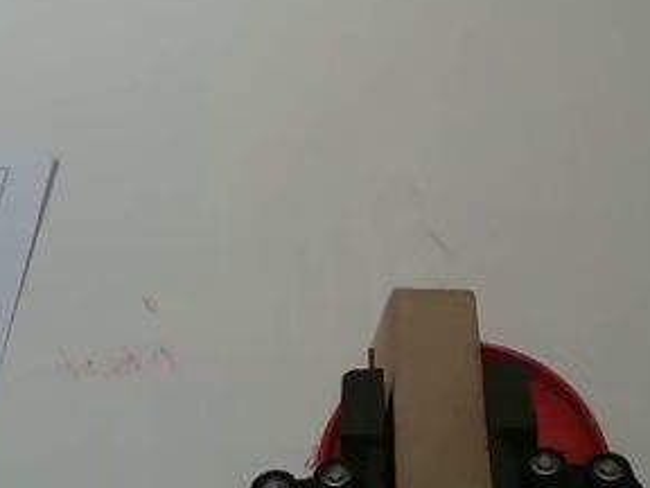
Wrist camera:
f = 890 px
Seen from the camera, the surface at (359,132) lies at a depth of 0.266 meters.
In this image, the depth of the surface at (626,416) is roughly 0.214 meters.
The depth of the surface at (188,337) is 0.235 meters.
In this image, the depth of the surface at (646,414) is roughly 0.214 meters.
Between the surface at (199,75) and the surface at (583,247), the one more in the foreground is the surface at (583,247).
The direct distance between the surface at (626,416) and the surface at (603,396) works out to 0.007 meters.
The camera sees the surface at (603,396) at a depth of 0.218 meters.
